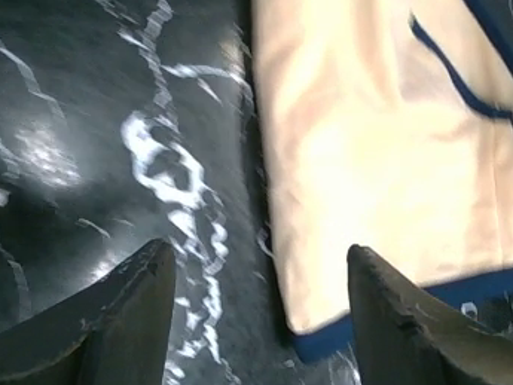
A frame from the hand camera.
aim check on the cloth at (399,103), tolerance 1.8 in
no

How far to go forward till I'm level with the cloth at (399,103)? Round it.
about 5 in

